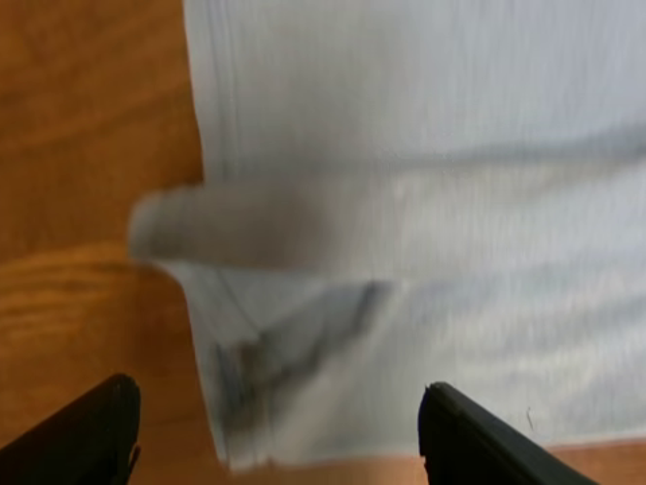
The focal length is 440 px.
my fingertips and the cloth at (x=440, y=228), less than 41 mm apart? no
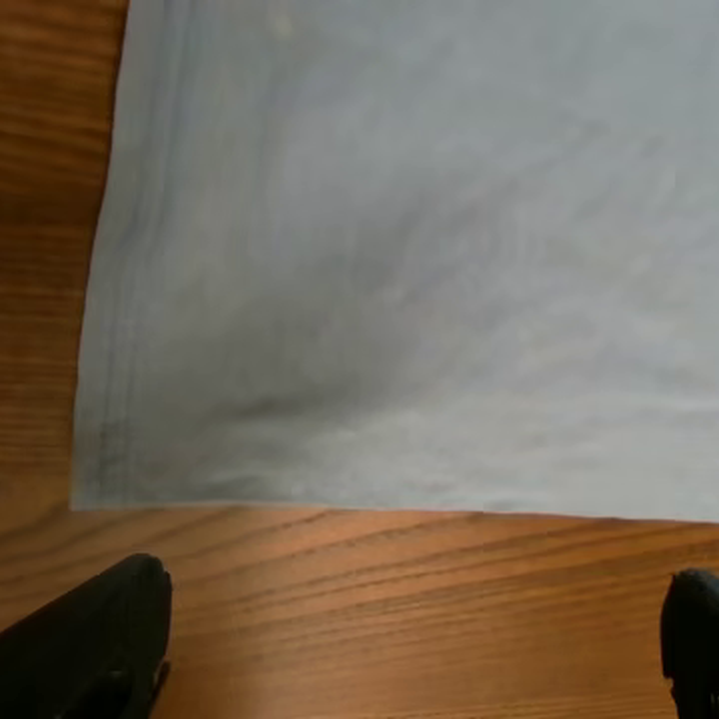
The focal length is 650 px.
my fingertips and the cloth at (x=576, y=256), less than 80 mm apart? no
